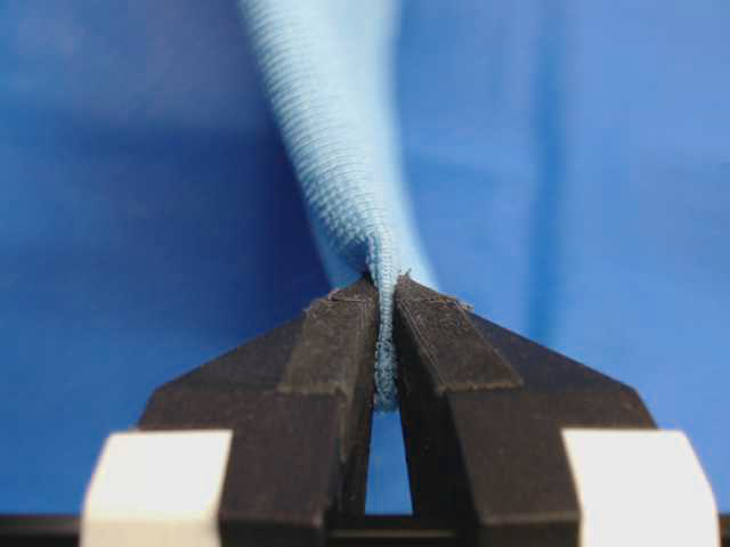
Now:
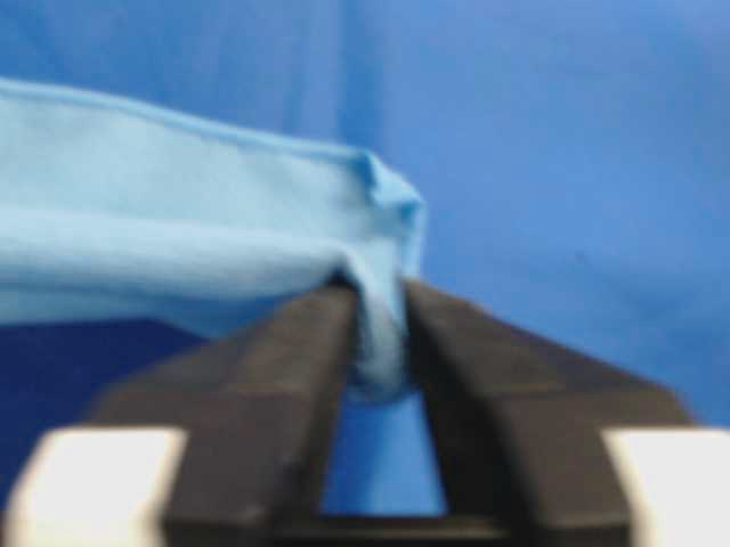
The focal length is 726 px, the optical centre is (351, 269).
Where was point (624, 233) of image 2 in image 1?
out of view
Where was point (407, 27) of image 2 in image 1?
out of view
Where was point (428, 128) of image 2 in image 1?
[597, 50]
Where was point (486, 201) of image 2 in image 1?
[644, 112]
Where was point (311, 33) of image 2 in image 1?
out of view
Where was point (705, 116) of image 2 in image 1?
out of view
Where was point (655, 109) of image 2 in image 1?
out of view
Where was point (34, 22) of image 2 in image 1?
out of view
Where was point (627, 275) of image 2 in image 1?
out of view
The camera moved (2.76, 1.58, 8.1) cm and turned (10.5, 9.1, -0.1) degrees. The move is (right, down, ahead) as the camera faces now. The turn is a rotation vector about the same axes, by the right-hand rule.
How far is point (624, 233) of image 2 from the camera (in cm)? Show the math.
Same point in image 1: out of view, so can't triangulate
Depth ≈ 26.7 cm
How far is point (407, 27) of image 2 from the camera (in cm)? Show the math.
Same point in image 1: out of view, so can't triangulate
Depth ≈ 27.7 cm
